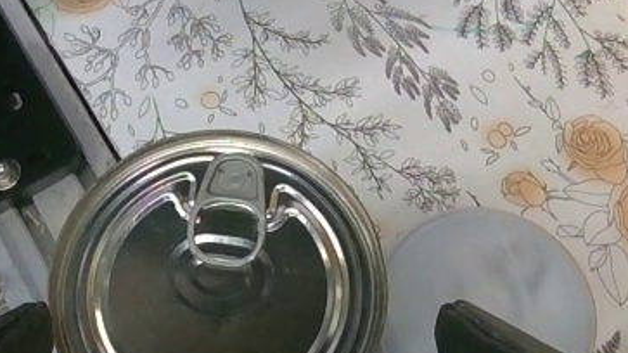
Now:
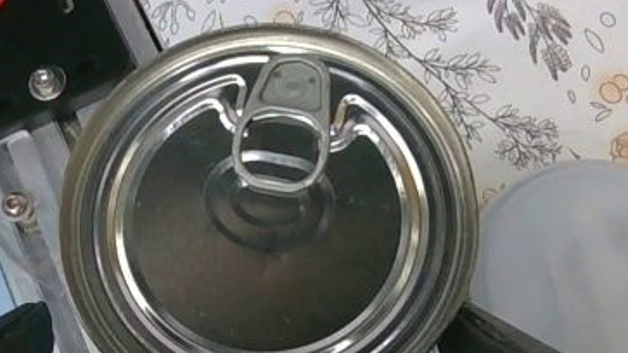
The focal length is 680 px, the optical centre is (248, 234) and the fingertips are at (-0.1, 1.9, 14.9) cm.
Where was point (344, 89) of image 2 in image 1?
[275, 180]
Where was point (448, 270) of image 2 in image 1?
[367, 322]
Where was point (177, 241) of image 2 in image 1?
[146, 312]
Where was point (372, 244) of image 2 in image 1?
[305, 305]
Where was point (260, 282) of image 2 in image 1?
[216, 342]
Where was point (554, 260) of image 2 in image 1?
[443, 294]
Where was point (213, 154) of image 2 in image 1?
[172, 239]
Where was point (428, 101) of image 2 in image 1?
[342, 185]
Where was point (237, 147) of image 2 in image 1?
[192, 232]
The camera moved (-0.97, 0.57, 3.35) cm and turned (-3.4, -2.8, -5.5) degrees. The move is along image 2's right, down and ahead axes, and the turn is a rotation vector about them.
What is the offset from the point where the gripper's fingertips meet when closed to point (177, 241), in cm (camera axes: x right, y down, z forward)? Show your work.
Match in image 1: (146, 312)
Lens distortion: small
Corrected for the turn = (146, 312) rotated by (3.4, 2.8, 5.5) degrees = (175, 263)
Disparity in y = 263 − 241 = 22 px
Pixels from centre = 263 − 234 = 29 px
Depth = (focal length × move down − pixels from centre × move ahead) ÷ disparity = (680 × 0.57 − 29 × 3.35) ÷ 22 = (387.6 − 97.15) ÷ 22 = 290.45 ÷ 22 = 13.2 cm
Right of the camera = (x − centre x) × depth ÷ focal length = (177 − 248) × 13.2 ÷ 680 = -1.4 cm
Down from the camera = (y − centre y) × depth ÷ focal length = (241 − 234) × 13.2 ÷ 680 = 0.1 cm
From the fingertips = (right, down, depth) − fingertips = (-1.4, 0.1, 13.2) − (-0.1, 1.9, 14.9) = (-1.3, -1.8, -1.7) cm
Would the fingertips close on that exact spot? no
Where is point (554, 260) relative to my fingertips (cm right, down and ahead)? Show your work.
Match in image 1: (443, 294)
Lens distortion: small
Corrected for the turn = (443, 294) rotated by (3.4, 2.8, 5.5) degrees = (474, 274)
Disparity in x = 474 − 554 = -80 px
Pixels from centre = 474 − 248 = 226 px
Depth = (focal length × move right − pixels from centre × move ahead) ÷ disparity = (680 × (-0.97) − 226 × 3.35) ÷ (-80) = (-659.6 − 757.1) ÷ (-80) = -1416.7 ÷ (-80) = 17.7 cm
Right of the camera = (x − centre x) × depth ÷ focal length = (554 − 248) × 17.7 ÷ 680 = 8.0 cm
Down from the camera = (y − centre y) × depth ÷ focal length = (260 − 234) × 17.7 ÷ 680 = 0.7 cm
From the fingertips = (right, down, depth) − fingertips = (8.0, 0.7, 17.7) − (-0.1, 1.9, 14.9) = (8.1, -1.2, 2.8) cm
Would the fingertips close on that exact spot? no
